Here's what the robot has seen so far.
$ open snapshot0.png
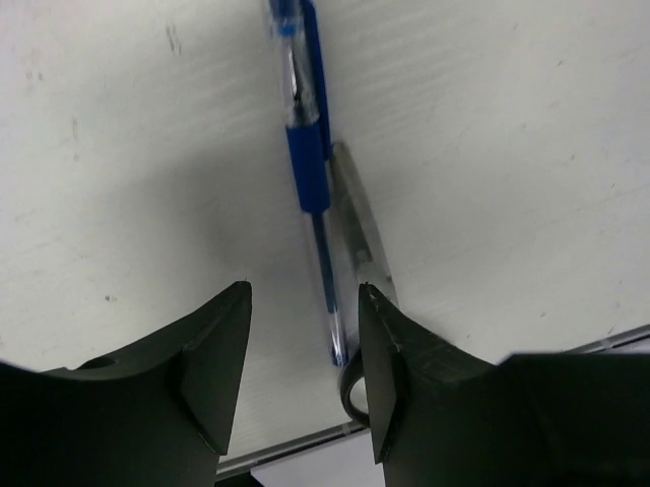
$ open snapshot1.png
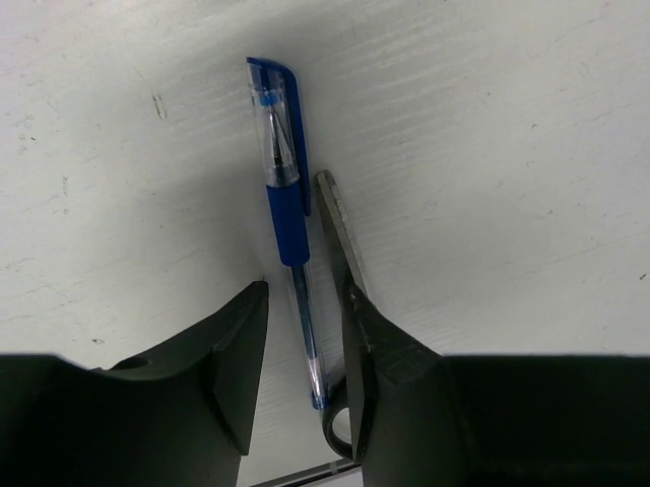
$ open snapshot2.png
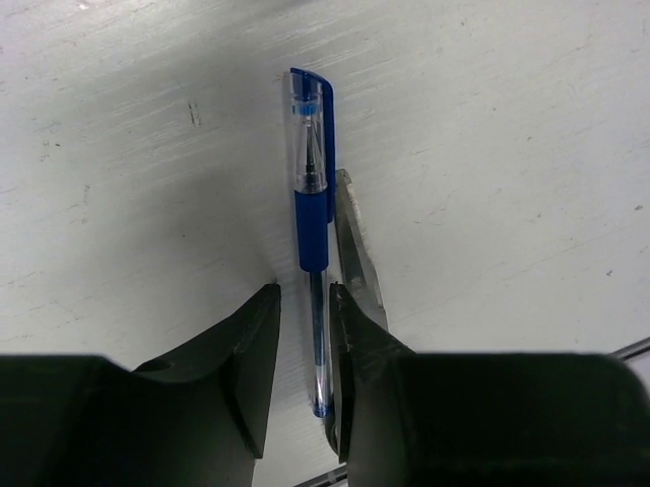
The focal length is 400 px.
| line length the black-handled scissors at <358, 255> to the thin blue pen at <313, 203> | 32 millimeters |
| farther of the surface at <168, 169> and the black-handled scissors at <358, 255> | the black-handled scissors at <358, 255> |
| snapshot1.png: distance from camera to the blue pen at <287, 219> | 126 millimeters |
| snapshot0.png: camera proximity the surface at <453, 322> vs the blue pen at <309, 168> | the blue pen at <309, 168> |
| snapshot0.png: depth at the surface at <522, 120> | 132 millimeters |
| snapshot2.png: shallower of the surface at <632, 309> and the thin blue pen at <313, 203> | the thin blue pen at <313, 203> |
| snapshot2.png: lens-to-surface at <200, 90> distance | 110 millimeters |
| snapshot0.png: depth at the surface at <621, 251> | 172 millimeters |
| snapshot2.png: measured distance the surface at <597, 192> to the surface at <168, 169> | 165 millimeters |
